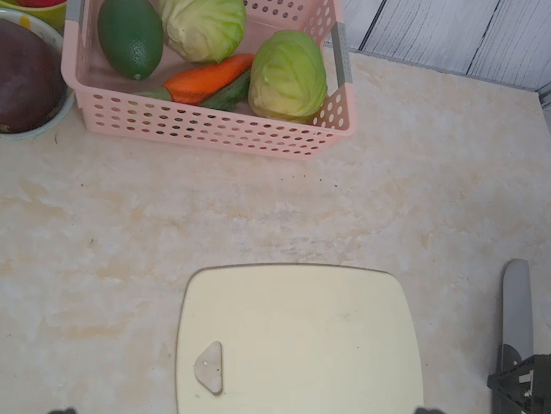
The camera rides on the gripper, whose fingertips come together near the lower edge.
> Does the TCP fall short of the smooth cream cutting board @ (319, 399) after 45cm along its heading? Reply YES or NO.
NO
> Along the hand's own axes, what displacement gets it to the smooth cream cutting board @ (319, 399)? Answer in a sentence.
Move 9.6cm to the right, 25.0cm down and 18.8cm forward.
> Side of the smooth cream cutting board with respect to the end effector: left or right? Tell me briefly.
From what I can see, right.
